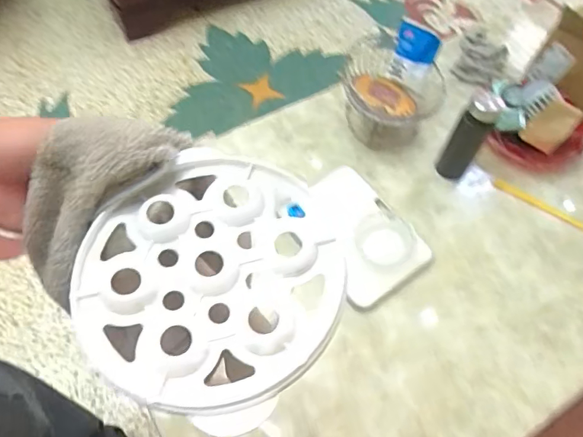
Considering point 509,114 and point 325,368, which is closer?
point 325,368

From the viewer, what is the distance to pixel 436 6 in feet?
7.439

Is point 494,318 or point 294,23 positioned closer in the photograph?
point 494,318

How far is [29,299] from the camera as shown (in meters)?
1.443

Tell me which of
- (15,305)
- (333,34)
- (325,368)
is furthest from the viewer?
(333,34)

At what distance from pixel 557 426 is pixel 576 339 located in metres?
0.509

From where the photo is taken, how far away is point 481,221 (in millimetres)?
1095

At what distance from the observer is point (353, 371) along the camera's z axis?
2.906ft

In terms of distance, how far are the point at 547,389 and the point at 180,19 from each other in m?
1.894

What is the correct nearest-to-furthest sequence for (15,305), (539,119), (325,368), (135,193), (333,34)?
(135,193), (325,368), (539,119), (15,305), (333,34)

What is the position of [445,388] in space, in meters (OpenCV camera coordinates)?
(0.289, 0.320, 0.889)

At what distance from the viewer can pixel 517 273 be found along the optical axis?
40.43 inches

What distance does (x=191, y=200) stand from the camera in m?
0.288

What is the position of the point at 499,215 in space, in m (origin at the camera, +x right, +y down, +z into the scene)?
(0.486, -0.006, 1.102)

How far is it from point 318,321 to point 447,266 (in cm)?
84.8

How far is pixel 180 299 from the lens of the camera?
257 mm

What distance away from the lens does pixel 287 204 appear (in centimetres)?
28.3

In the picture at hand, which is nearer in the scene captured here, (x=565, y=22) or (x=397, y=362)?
(x=397, y=362)

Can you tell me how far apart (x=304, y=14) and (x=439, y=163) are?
4.048 ft

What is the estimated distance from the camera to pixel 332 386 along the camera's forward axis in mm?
873

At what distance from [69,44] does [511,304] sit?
196.7 centimetres

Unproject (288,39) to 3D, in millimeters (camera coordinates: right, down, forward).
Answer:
(-12, -784, 2075)

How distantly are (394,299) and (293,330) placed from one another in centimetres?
75.9
